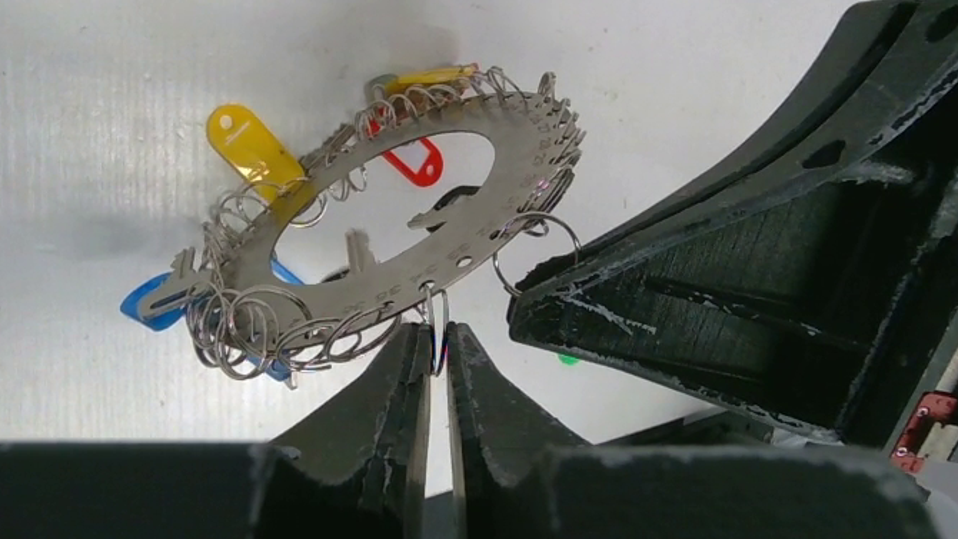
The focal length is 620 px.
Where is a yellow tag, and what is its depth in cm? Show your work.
Position in the image: (245, 140)
Edge pixels: (214, 111), (285, 183)
Size in pixels = sqrt((285 - 214)^2 + (183 - 111)^2) = 101 px
True size ≈ 4.2 cm
Depth = focal length * true size / size in pixels = 620 * 4.2 / 101 = 25.8 cm
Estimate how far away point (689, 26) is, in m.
0.427
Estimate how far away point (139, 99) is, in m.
0.246
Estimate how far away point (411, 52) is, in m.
0.310
